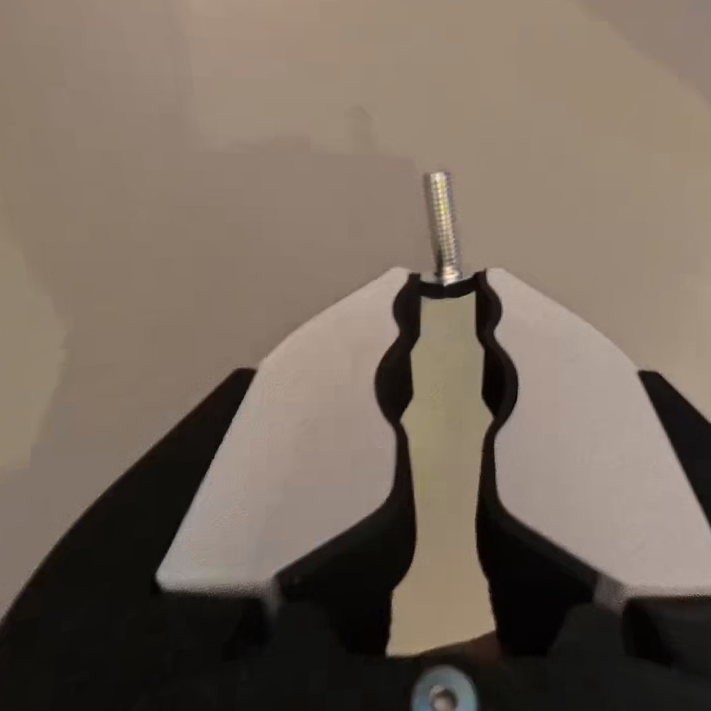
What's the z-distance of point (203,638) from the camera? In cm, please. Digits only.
6
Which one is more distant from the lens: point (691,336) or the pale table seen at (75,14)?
point (691,336)
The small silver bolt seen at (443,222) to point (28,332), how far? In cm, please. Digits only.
13
